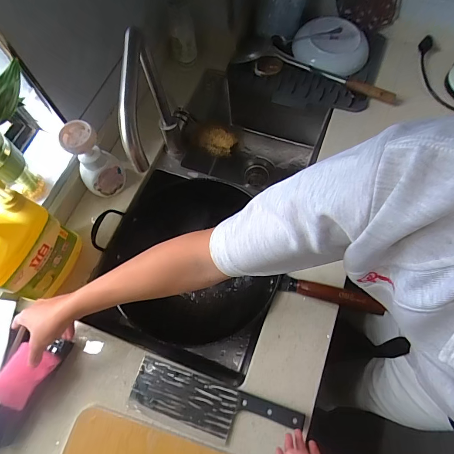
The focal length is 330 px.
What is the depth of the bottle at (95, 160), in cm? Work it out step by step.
Edges: (65, 124), (118, 193)
Actual size ≈ 17.3 cm
Size in the image = √((118 − 65)² + (193 − 124)²) = 87 px
Depth = focal length × actual size ÷ size in the image = 330 × 17.3 ÷ 87 = 65.6 cm
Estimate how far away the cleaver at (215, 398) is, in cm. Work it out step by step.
Edges: (139, 367), (302, 429)
Actual size ≈ 29.1 cm
Size in the image = √((302 − 139)² + (429 − 367)²) = 174 px
Depth = focal length × actual size ÷ size in the image = 330 × 29.1 ÷ 174 = 55.2 cm
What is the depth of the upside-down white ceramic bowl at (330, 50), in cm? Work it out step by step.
Edges: (296, 32), (368, 58)
Actual size ≈ 19.4 cm
Size in the image = √((368 − 296)² + (58 − 32)²) = 77 px
Depth = focal length × actual size ÷ size in the image = 330 × 19.4 ÷ 77 = 83.1 cm
